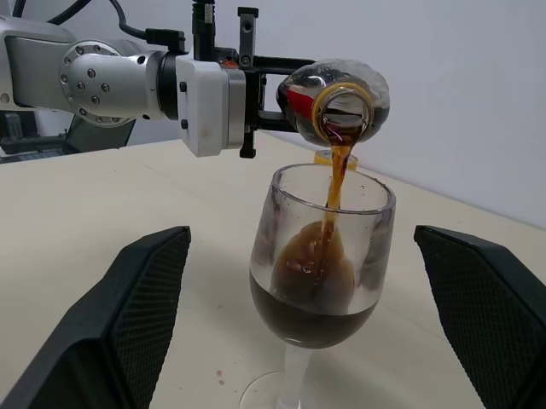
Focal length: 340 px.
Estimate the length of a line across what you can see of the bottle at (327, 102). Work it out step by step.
Physical size ≈ 5.7 cm
Edge pixels: (279, 106), (389, 99)
Size in pixels = √((389 − 279)² + (106 − 99)²) = 110 px
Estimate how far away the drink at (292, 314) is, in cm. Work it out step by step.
Physical size ≈ 5.2 cm
Edge pixels: (255, 305), (356, 330)
Size in pixels = √((356 − 255)² + (330 − 305)²) = 104 px
Depth = focal length × physical size / size in pixels = 340 × 5.2 / 104 = 17.0 cm
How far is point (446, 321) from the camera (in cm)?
8.5
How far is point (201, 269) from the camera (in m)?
0.346
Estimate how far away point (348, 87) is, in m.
0.154
